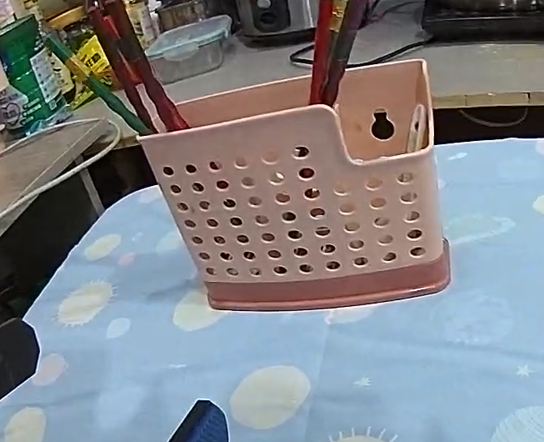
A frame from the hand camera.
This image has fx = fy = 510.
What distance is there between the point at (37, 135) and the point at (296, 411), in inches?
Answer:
About 25.5 in.
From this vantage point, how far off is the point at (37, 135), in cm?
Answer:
About 74.8 cm.
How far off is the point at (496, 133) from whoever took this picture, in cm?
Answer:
About 56.7 cm.
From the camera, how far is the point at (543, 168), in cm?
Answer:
About 43.2 cm.
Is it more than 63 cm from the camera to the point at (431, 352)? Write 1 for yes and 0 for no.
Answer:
0
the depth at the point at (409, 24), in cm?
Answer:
About 85.7 cm.
